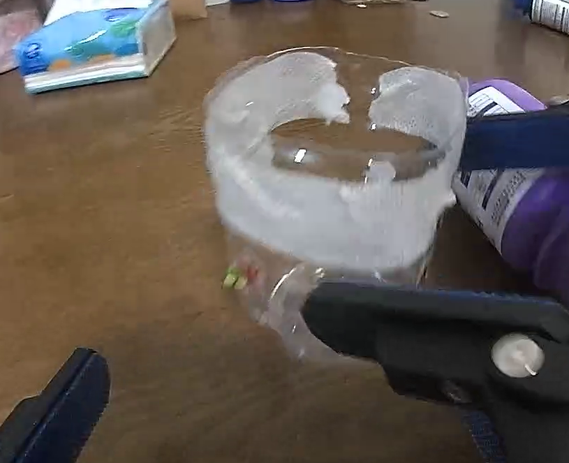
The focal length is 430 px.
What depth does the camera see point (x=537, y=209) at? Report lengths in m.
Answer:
0.137
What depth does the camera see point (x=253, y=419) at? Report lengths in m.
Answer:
0.137
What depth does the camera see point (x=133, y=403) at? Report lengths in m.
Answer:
0.142
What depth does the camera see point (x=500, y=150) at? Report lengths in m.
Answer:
0.123
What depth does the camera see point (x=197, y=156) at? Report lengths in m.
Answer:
0.253
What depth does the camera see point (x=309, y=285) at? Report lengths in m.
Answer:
0.112
